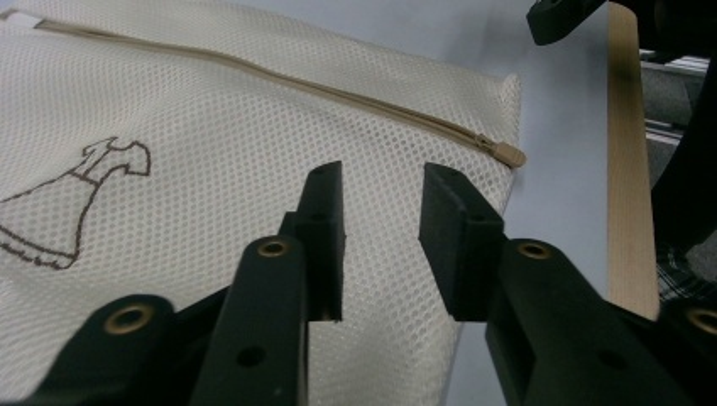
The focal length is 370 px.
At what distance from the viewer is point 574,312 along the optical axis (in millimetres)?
60

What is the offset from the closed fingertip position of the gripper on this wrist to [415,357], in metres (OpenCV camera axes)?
(0.011, 0.056, 0.027)

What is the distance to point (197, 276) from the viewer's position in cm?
15.8

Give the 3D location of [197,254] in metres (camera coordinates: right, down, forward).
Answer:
(-0.073, 0.023, 0.165)

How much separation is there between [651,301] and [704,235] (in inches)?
12.57

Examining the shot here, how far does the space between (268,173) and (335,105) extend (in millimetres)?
59

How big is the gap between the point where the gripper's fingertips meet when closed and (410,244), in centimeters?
6.3

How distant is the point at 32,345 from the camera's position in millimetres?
125

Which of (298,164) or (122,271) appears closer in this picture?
(122,271)

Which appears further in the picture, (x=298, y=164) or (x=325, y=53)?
(x=325, y=53)

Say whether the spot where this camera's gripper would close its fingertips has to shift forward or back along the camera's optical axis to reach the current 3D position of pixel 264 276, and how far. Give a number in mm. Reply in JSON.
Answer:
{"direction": "back", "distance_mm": 43}

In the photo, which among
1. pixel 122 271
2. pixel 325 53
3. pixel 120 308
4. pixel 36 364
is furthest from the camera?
pixel 325 53

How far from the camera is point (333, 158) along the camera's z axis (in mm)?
198

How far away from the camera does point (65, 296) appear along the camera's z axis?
0.142 meters

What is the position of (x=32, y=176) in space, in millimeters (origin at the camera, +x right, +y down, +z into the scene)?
(-168, -14, 188)

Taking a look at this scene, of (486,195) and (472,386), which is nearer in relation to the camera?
(472,386)

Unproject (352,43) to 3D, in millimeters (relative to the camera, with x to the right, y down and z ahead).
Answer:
(-4, -112, 256)

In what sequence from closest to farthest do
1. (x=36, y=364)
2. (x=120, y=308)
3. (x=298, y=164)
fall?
(x=120, y=308)
(x=36, y=364)
(x=298, y=164)

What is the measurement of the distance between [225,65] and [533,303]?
9.08 inches

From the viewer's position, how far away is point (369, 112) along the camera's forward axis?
212mm

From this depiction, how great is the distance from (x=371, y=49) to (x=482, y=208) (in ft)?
0.656

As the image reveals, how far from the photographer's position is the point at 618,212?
0.213m

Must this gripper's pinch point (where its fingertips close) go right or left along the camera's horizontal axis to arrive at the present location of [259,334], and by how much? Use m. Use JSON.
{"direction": "left", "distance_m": 0.025}

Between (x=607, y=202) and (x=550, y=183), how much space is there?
47 mm

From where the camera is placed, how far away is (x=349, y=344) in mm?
142

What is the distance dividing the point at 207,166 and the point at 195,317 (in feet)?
0.452

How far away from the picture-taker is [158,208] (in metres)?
0.178
